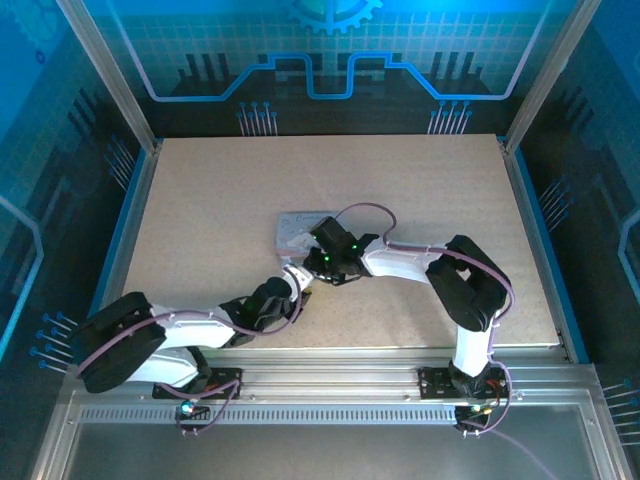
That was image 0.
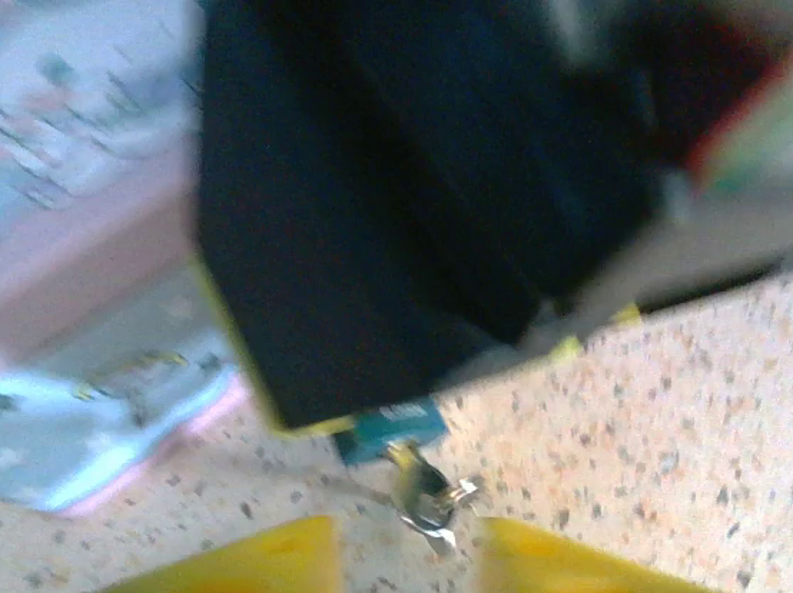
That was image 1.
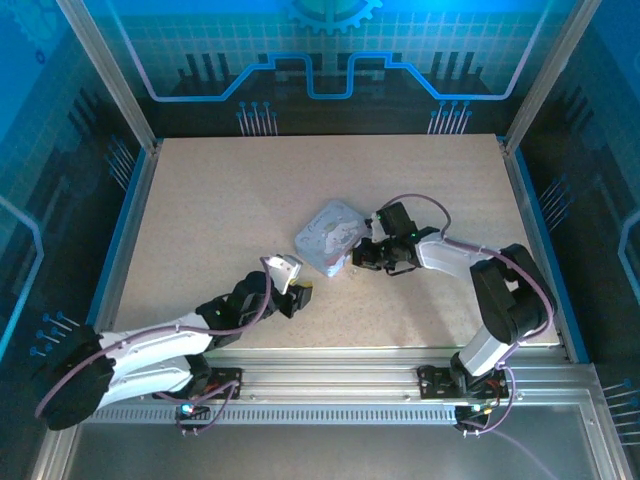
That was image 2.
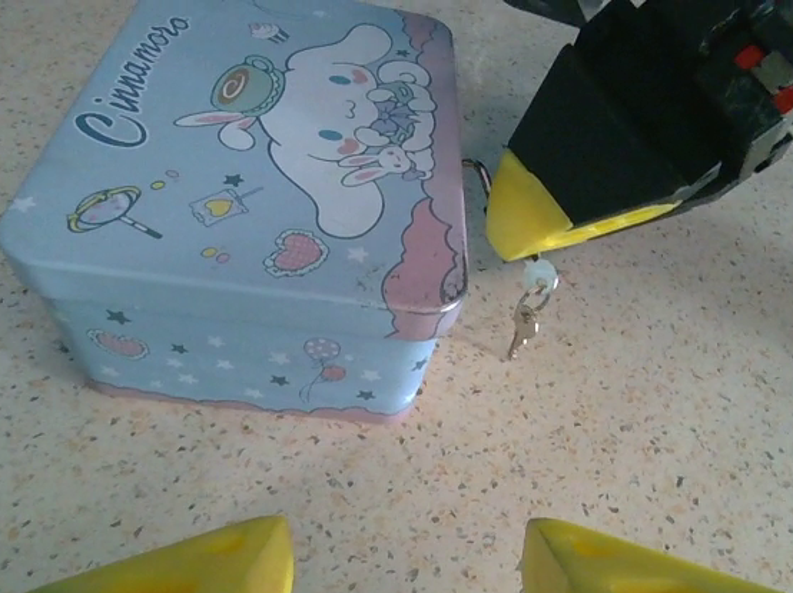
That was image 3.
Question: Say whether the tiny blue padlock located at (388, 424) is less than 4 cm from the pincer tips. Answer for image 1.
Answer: yes

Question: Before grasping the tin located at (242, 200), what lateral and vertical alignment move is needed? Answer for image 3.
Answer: left 5.0 cm, up 3.5 cm

